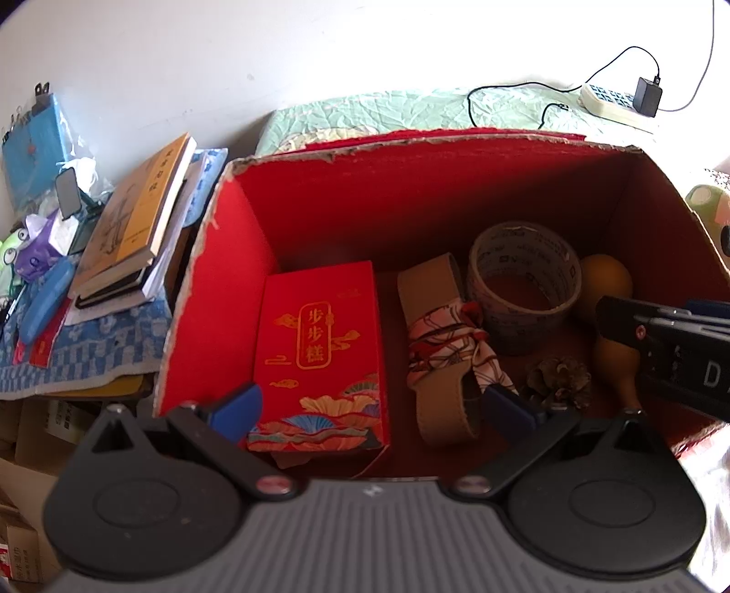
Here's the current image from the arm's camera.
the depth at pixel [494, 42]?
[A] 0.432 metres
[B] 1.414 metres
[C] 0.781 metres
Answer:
A
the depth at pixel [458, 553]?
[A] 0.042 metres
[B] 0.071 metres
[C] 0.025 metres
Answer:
A
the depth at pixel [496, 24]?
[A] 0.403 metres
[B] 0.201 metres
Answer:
A
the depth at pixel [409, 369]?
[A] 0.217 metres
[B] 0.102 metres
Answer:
A
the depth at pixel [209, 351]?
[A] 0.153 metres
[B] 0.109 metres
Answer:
A
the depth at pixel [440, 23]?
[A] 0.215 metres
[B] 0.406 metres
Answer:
B
